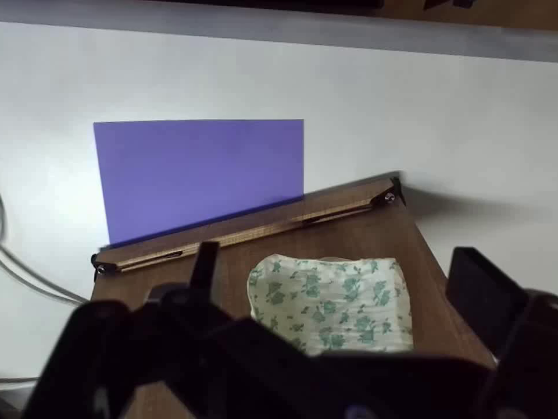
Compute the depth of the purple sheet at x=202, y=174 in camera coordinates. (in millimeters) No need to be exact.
Around 536 millimeters.
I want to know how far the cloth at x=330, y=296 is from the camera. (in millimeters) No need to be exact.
426 millimeters from the camera.
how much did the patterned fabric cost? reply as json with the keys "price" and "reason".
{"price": null, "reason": "can't tell the price from a photo"}
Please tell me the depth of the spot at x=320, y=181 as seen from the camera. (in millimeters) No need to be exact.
Maybe 546 millimeters.
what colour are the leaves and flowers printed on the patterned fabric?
they're green.
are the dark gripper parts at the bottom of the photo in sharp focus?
no, they look dark and blurry.
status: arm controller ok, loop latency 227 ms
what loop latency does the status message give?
the loop latency is 227 ms.
